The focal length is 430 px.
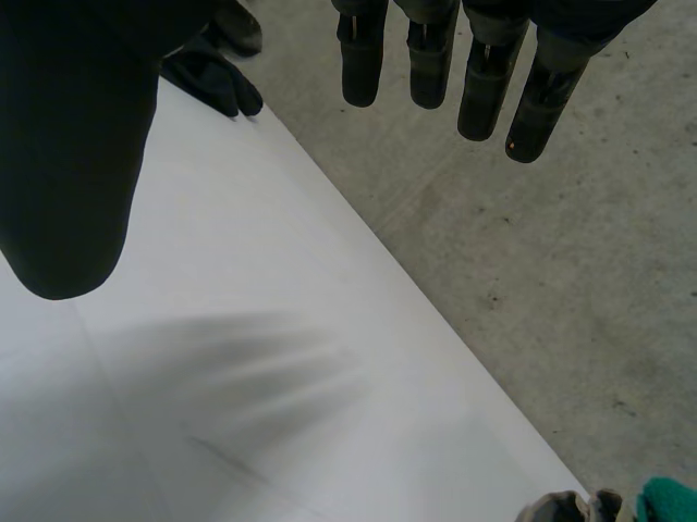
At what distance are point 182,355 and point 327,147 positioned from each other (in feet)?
2.036

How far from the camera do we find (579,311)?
0.578 meters

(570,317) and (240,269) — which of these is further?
(570,317)

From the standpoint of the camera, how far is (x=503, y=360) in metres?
0.620

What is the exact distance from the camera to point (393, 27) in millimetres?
735

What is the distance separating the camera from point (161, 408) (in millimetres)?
189

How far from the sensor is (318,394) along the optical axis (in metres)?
0.279

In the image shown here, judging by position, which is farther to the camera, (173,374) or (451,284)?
(451,284)

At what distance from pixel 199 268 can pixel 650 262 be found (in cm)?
55.2

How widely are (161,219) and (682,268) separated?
0.595 metres

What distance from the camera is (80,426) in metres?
0.158

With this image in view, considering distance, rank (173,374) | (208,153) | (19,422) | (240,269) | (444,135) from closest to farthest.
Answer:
(19,422)
(173,374)
(240,269)
(208,153)
(444,135)

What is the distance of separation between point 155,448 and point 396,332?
0.315 m

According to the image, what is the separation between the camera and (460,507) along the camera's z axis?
0.994ft

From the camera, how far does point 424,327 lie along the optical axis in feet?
1.784

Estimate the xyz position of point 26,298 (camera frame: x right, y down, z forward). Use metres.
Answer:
(-0.134, 0.017, 0.179)

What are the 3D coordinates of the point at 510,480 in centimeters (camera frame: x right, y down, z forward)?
(15.4, 20.8, 39.7)

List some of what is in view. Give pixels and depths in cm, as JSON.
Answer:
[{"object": "teal garment", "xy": [670, 504], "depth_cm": 30.3}]
